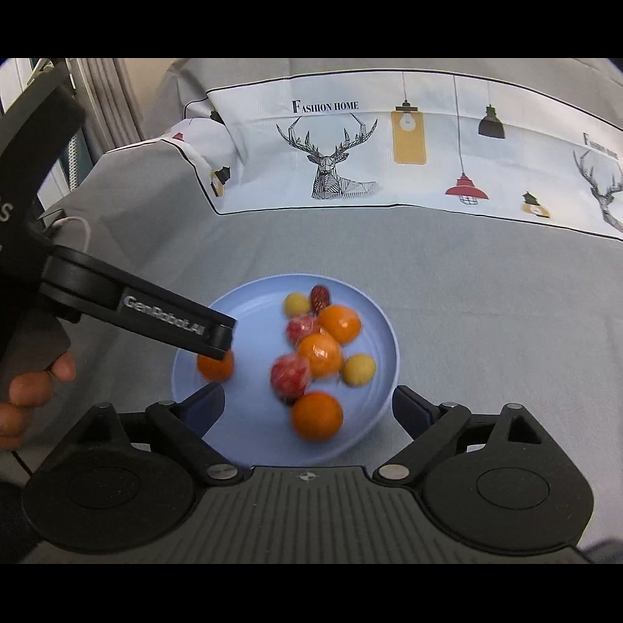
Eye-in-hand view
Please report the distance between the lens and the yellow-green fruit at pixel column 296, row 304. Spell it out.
Eleven inches
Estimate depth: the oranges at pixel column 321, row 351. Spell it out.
Nine inches
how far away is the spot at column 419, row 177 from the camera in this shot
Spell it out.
Seventeen inches
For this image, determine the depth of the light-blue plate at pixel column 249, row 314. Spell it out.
Twelve inches
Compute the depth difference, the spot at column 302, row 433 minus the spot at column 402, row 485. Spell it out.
Six inches
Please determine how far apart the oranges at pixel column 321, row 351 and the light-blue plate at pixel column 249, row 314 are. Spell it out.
Four inches
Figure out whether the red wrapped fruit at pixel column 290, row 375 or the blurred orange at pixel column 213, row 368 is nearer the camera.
The red wrapped fruit
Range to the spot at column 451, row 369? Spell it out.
Nine inches
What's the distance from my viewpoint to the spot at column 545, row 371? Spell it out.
Eight inches
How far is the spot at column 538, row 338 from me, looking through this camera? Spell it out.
Nine inches
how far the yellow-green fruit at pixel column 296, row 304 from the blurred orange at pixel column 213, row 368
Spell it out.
Four inches
